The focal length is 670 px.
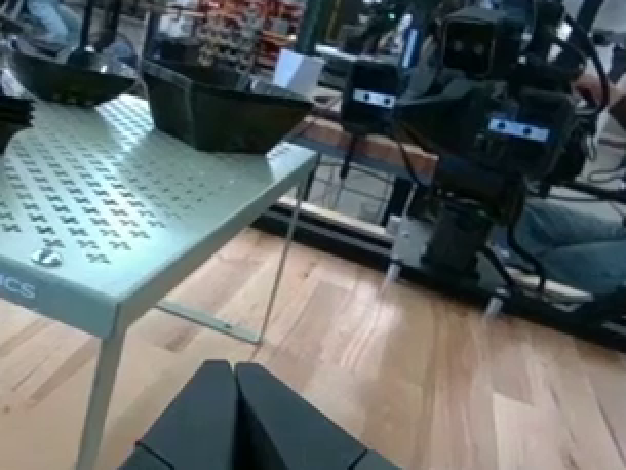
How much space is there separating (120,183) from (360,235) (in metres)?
0.54

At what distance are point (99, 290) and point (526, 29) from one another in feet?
1.75

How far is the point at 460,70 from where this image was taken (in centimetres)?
59.7

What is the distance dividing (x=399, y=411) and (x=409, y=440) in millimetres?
33

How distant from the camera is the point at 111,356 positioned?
17.9 cm

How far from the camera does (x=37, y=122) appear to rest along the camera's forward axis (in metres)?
0.33

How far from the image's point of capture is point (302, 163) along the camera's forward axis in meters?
0.42

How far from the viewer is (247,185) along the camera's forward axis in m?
0.33

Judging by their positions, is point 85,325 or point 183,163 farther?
point 183,163

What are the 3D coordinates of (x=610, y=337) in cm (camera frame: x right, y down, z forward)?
(29.1, 10.5, 72.7)

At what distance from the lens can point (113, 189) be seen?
26.5 centimetres

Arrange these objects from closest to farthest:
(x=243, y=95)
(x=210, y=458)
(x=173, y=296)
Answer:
1. (x=210, y=458)
2. (x=243, y=95)
3. (x=173, y=296)

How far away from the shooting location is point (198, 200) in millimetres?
282

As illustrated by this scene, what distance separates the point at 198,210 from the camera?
269mm

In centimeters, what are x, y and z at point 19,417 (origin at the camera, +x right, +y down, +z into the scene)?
(-15.8, 9.8, 33.2)

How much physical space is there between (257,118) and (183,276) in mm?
182

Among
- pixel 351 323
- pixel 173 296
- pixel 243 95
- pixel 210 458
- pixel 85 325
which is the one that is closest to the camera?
pixel 210 458

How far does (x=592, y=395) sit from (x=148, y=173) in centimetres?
45.8

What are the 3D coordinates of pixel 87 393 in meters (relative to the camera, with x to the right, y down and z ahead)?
(-0.134, 0.094, 0.374)

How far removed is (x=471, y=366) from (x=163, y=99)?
1.150ft

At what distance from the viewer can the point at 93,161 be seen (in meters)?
0.30

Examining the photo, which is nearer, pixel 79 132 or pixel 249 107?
pixel 79 132
